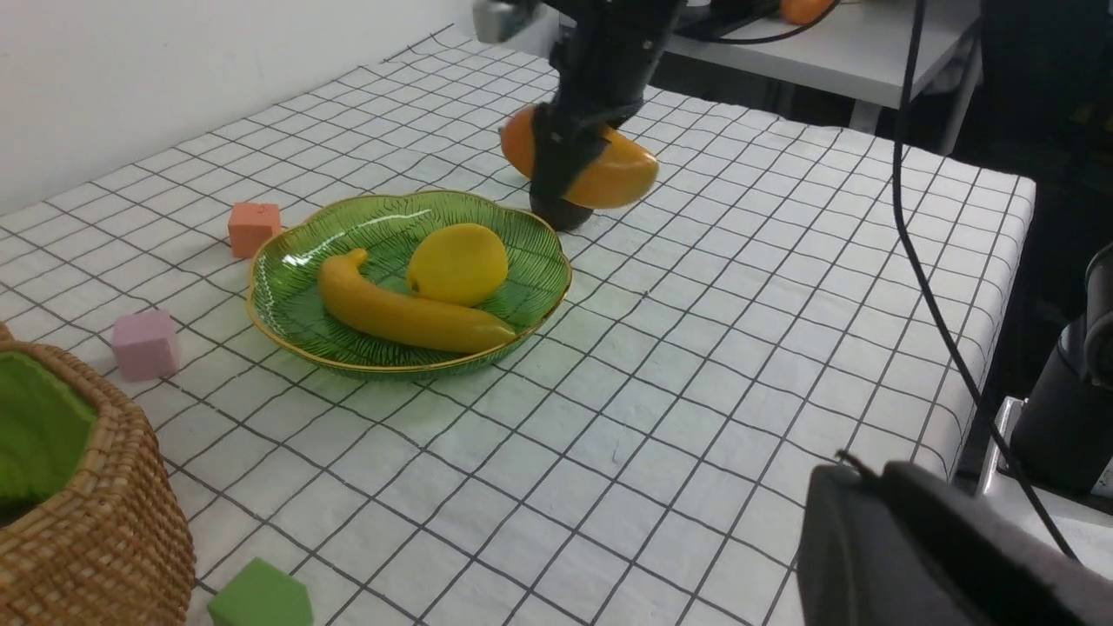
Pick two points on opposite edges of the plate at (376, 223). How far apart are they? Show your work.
Actual span ≈ 24.5 cm
Edges: (247, 297), (571, 274)
Span in the image = √((571 - 247)² + (297 - 274)²) = 325 px
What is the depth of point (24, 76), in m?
0.701
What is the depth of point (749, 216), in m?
0.777
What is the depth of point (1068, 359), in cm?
49.6
